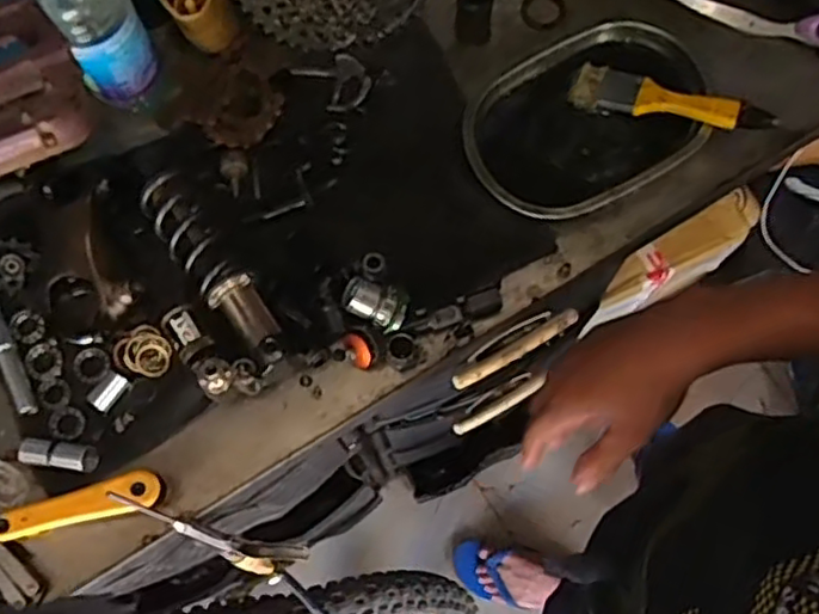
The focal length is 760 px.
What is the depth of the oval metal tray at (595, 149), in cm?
66.8
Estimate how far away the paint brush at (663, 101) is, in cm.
66.0
